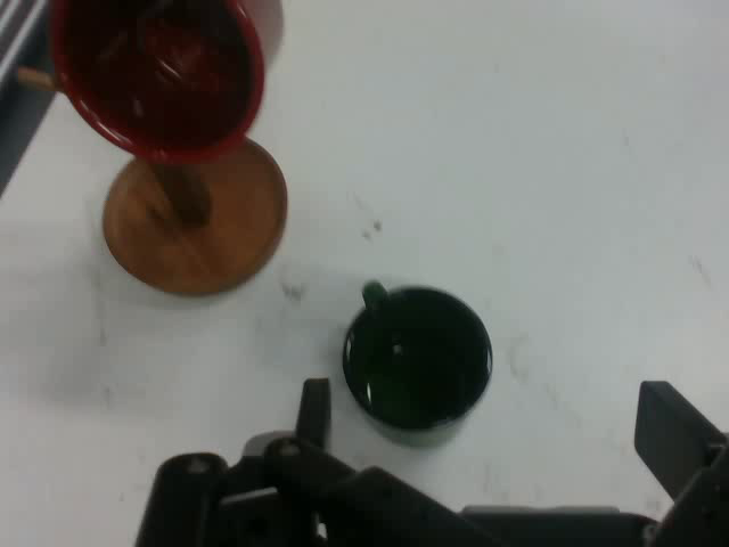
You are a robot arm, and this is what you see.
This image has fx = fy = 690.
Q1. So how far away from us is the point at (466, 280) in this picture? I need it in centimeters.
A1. Depth: 52.4 cm.

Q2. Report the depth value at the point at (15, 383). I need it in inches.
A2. The camera is 19.9 in from the point at (15, 383).

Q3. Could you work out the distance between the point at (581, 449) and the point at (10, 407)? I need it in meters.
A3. I'd say 0.401 m.

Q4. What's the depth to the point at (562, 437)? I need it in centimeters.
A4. Approximately 47.0 cm.

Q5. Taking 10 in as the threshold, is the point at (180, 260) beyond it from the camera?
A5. Yes

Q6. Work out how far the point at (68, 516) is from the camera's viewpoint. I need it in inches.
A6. Depth: 18.3 in.

